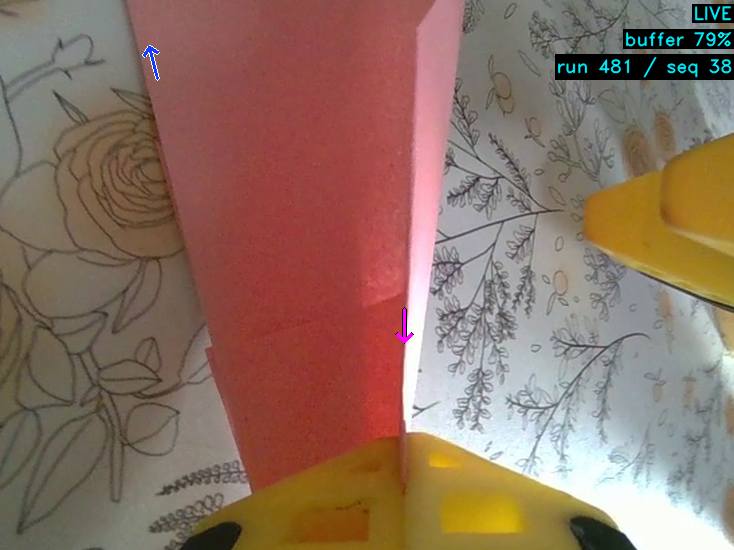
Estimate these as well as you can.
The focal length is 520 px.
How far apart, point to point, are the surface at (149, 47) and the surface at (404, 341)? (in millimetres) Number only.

70

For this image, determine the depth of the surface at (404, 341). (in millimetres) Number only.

98

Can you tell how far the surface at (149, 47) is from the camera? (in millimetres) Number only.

93

